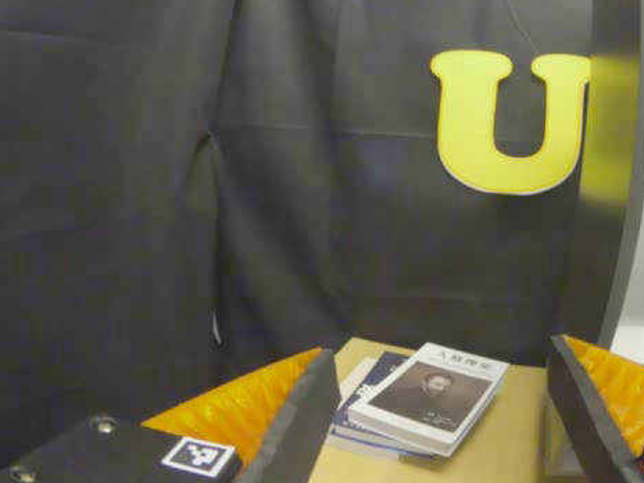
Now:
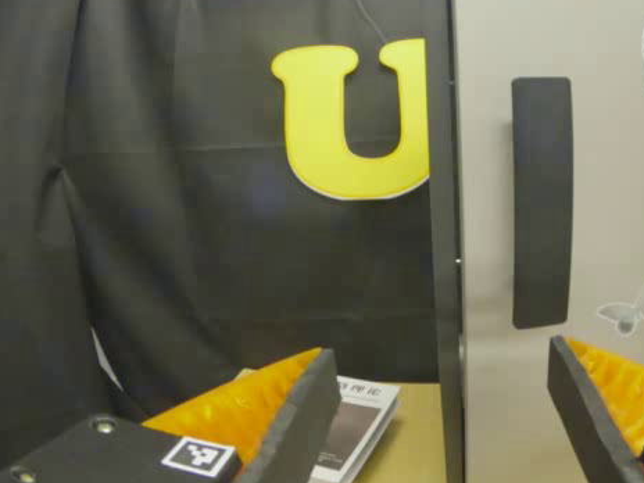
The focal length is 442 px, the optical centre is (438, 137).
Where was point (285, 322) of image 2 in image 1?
[405, 298]
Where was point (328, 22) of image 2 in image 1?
[484, 29]
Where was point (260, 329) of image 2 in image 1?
[380, 302]
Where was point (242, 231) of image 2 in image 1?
[385, 210]
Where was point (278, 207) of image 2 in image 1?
[423, 192]
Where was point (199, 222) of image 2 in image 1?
[343, 199]
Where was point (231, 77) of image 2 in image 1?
[391, 69]
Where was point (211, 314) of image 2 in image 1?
[337, 283]
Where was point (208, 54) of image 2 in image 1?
[370, 46]
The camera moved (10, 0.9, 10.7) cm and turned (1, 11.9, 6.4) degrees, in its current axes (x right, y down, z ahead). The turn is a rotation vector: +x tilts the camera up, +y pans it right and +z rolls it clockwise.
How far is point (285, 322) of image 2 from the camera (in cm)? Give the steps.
In image 1: (405, 298)
Lens distortion: too large to triangulate
Depth ≈ 80.3 cm
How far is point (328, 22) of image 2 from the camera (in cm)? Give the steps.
In image 1: (484, 29)
Lens distortion: too large to triangulate
Depth ≈ 83.5 cm
